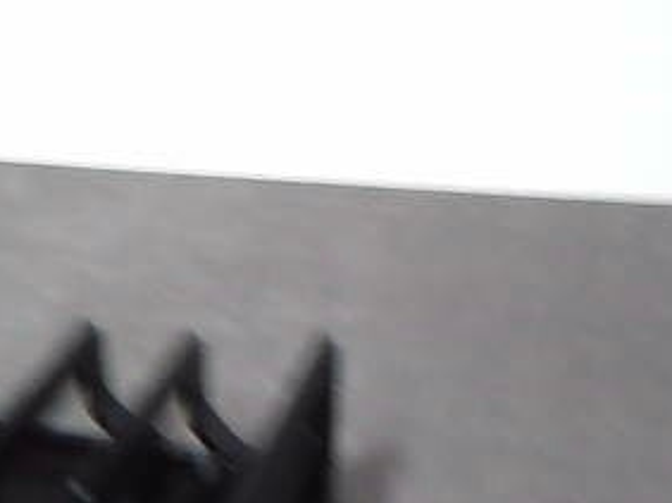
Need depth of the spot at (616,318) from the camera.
22.6 inches.
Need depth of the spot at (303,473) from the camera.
14.7 inches.
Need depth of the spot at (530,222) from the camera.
27.1 inches.
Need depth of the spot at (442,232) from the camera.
26.6 inches.
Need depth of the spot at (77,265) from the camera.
24.6 inches.
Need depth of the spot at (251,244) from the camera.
25.7 inches.
